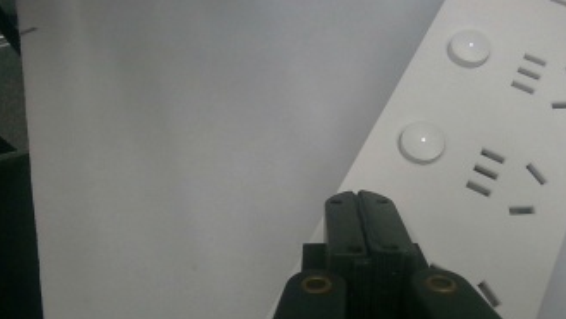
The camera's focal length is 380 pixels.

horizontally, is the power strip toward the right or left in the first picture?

right

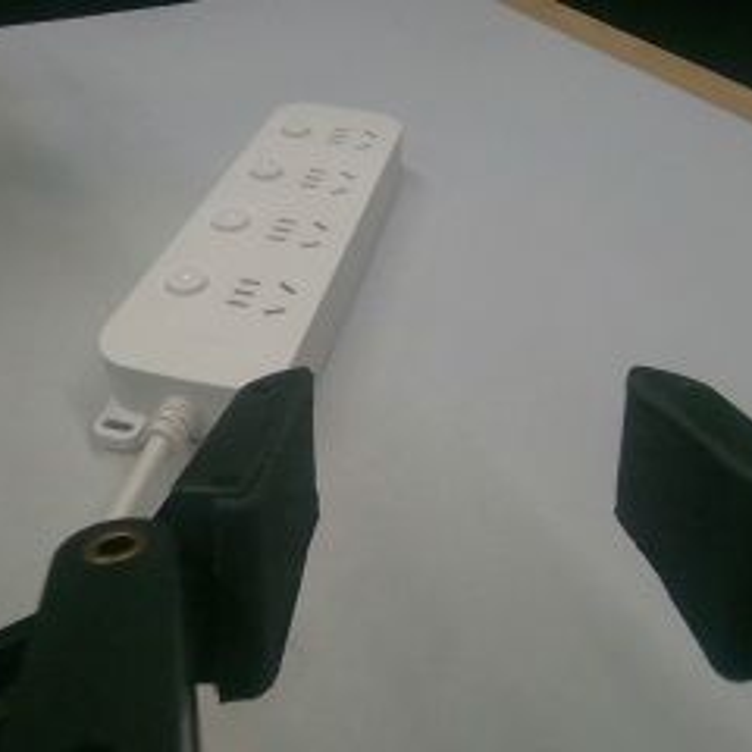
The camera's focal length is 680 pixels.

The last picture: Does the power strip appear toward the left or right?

left

